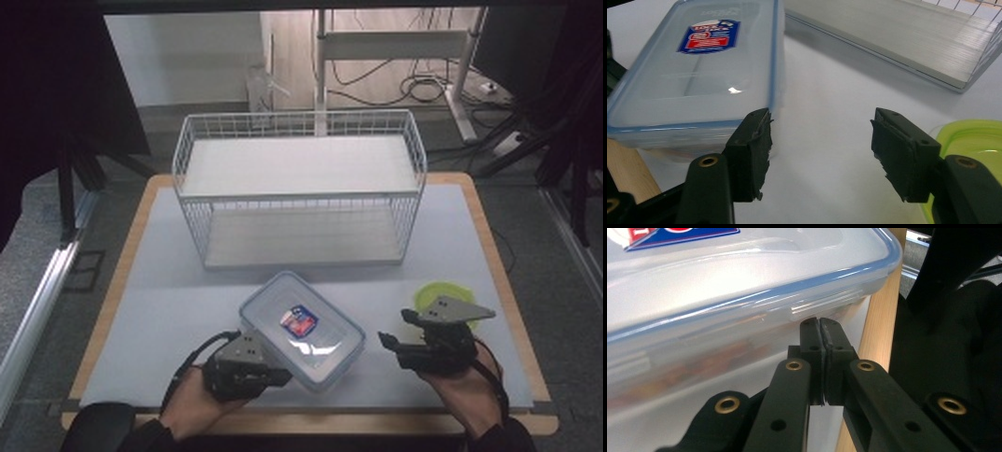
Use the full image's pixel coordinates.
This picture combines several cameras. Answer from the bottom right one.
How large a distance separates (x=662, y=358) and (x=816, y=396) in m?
0.07

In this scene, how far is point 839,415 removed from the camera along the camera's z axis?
0.410 ft

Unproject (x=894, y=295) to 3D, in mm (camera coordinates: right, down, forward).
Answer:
(84, -42, 189)

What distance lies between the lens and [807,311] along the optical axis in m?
0.12

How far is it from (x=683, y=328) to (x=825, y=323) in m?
0.07

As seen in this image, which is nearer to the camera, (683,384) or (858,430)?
(858,430)

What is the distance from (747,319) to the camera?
0.318 feet

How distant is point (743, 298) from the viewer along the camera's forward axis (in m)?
0.09

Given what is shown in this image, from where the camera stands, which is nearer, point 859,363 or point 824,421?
point 859,363

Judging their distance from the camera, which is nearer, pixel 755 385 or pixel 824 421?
pixel 824 421

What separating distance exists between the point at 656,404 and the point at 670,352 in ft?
0.22

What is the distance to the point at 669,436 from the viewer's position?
12.4 cm

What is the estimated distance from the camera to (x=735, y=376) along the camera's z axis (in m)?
0.15

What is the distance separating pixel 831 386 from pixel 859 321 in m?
0.10

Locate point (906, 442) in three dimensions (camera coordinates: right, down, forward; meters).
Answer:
(0.024, 0.024, 0.047)

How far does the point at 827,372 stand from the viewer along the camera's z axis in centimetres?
8.6

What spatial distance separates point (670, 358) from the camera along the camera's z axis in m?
0.09

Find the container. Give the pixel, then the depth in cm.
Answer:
(722, 312), 8.9 cm
